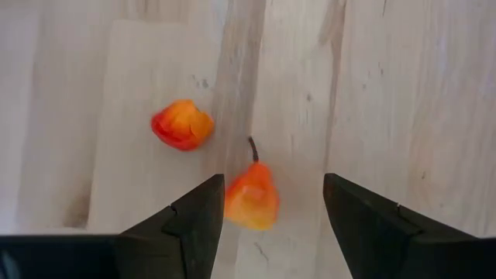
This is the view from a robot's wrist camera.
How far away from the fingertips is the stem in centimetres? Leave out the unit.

4.4

